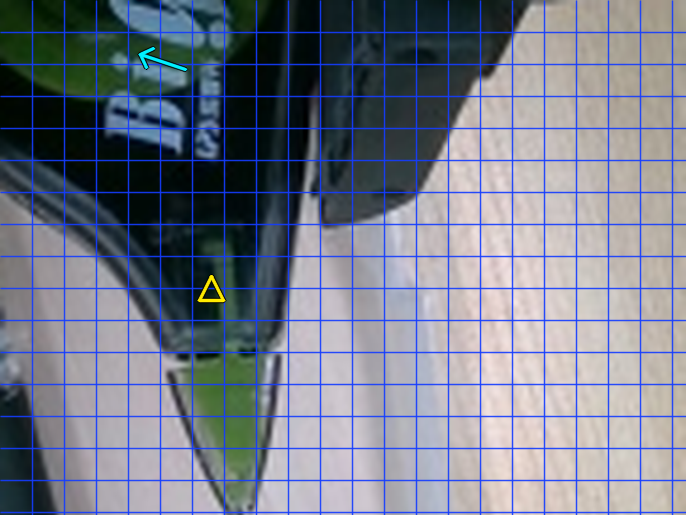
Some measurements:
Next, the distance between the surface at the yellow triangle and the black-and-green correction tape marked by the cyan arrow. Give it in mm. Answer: 21
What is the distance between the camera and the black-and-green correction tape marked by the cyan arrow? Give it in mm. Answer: 86
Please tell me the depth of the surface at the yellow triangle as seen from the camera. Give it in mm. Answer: 92
